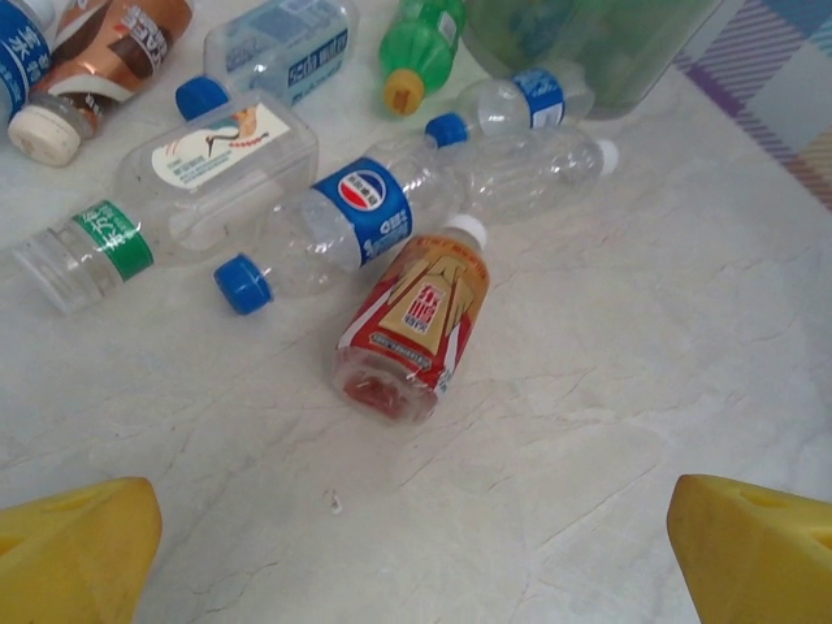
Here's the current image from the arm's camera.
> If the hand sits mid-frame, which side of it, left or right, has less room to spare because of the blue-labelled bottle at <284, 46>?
left
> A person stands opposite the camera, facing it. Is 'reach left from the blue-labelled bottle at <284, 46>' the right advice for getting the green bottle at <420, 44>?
yes
